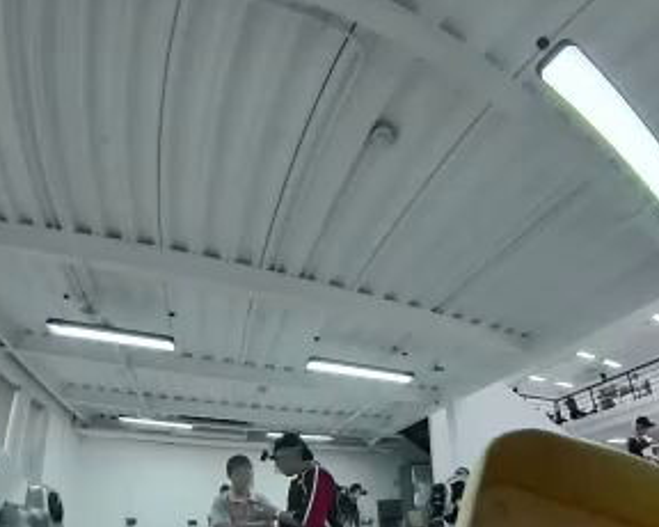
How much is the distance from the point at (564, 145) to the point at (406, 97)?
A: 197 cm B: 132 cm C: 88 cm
C

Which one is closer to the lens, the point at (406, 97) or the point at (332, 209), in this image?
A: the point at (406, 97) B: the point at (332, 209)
A

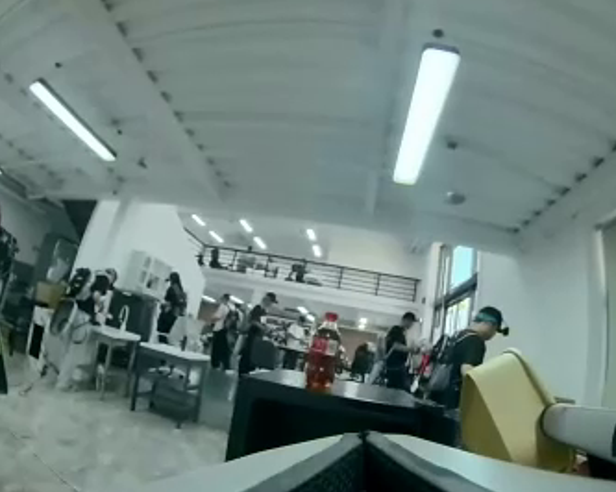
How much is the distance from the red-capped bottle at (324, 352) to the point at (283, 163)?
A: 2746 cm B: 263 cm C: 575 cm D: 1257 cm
B

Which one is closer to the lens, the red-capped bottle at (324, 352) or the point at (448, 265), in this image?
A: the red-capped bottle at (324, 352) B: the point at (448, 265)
A

